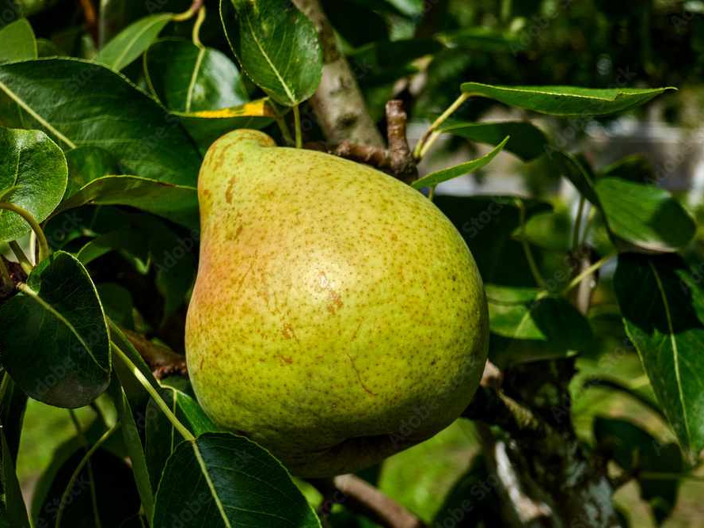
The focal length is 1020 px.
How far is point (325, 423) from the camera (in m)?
0.257
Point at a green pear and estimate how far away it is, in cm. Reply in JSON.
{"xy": [328, 308], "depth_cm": 25.0}
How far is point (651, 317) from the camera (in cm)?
34.0
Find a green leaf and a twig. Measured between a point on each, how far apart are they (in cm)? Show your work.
Green leaf: at (566, 98), depth ~ 28.2 cm
Twig: at (378, 154), depth ~ 30.3 cm
Offset across the image ~ 5.4 cm
Depth offset = 30.3 - 28.2 = 2.1 cm
Total distance = sqrt(offset across the image**2 + depth offset**2) = sqrt(5.4**2 + 2.1**2) = 5.8 cm
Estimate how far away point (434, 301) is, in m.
0.257
